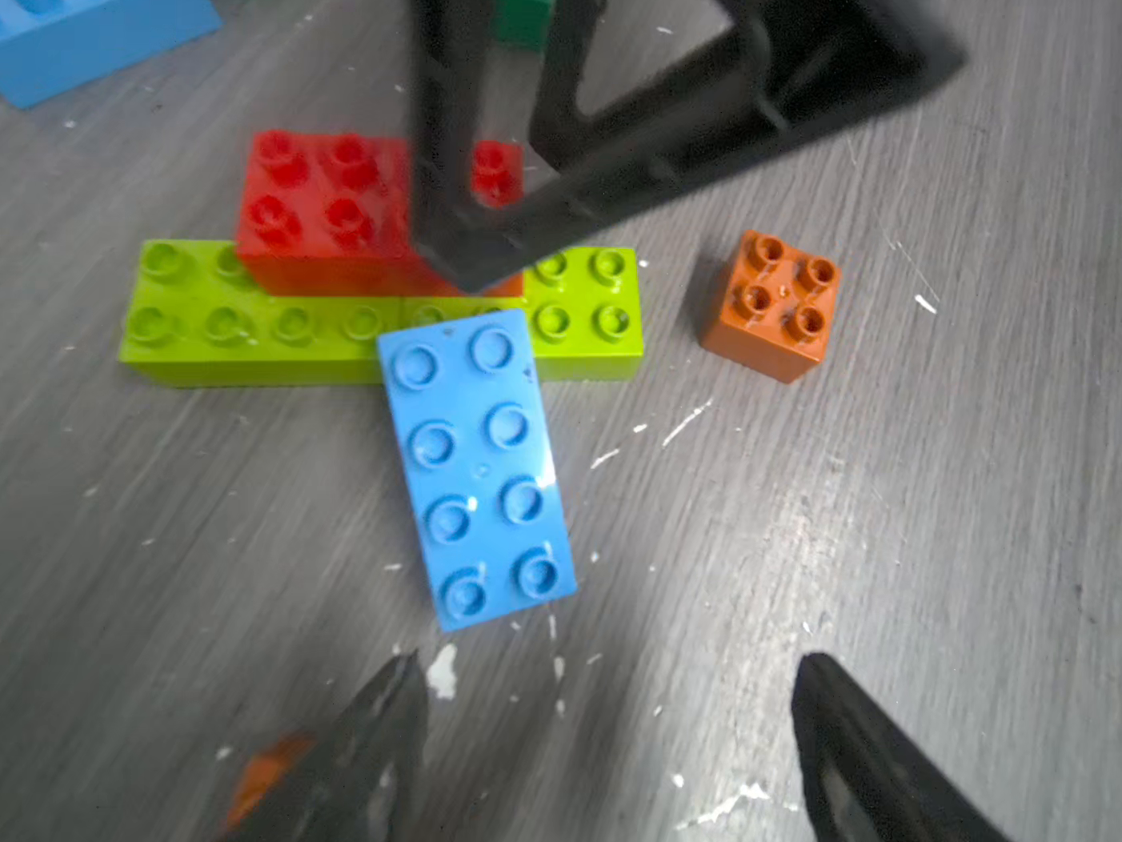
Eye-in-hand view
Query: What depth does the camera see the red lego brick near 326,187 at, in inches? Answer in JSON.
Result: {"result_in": 4.9}
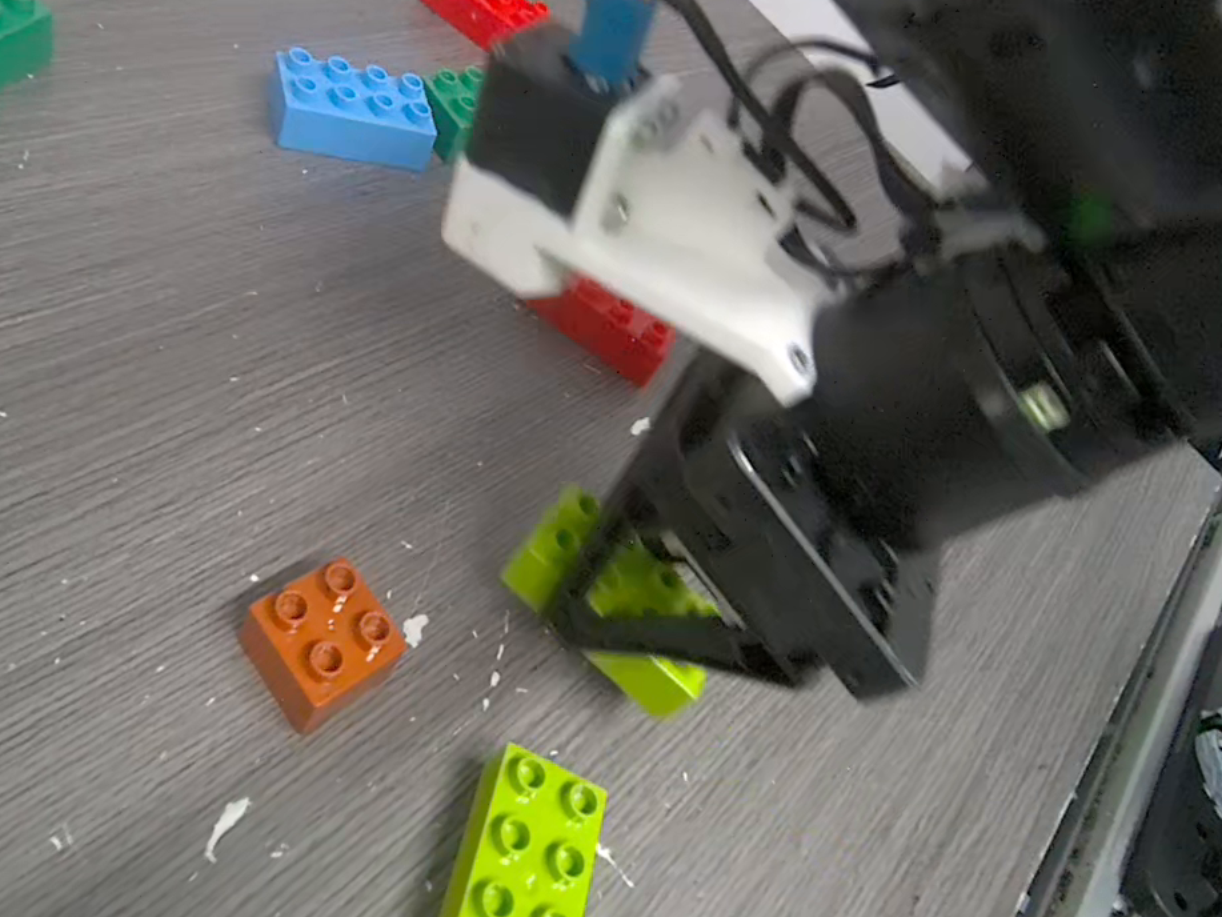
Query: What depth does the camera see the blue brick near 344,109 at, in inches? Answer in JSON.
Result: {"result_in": 14.1}
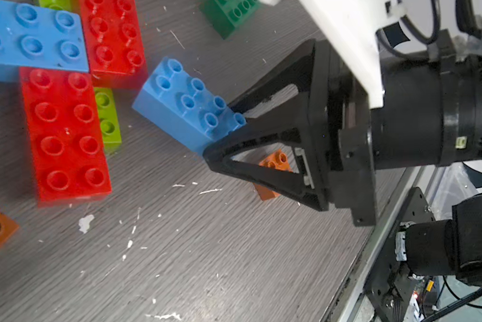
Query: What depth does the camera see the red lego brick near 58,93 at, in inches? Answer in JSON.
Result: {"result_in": 6.6}
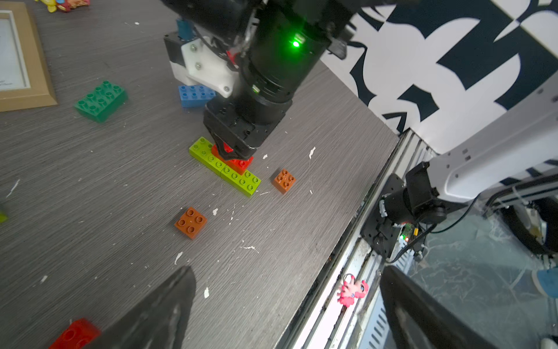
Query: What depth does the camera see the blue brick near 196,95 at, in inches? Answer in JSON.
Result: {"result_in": 14.6}
